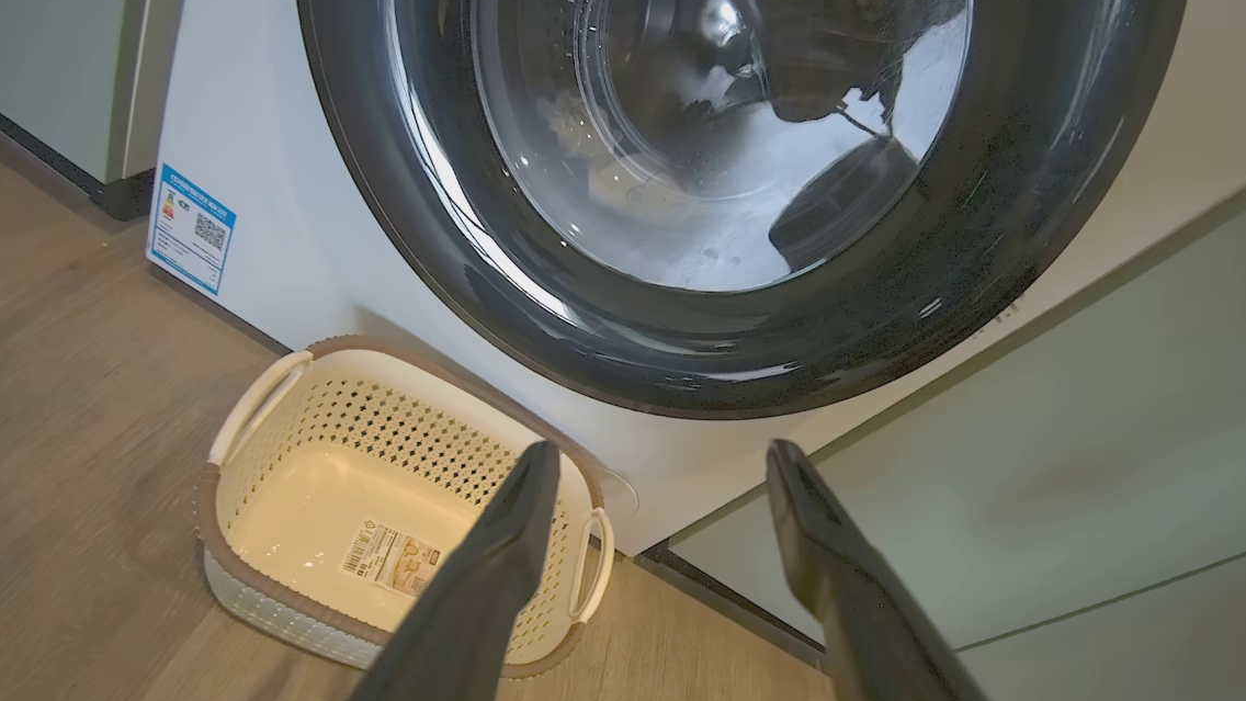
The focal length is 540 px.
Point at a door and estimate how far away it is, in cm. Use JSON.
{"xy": [732, 361], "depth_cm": 41.6}
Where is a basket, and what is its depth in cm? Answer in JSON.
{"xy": [403, 420], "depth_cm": 53.2}
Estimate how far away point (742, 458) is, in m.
0.532
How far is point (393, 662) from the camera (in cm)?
6.2
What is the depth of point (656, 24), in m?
0.348
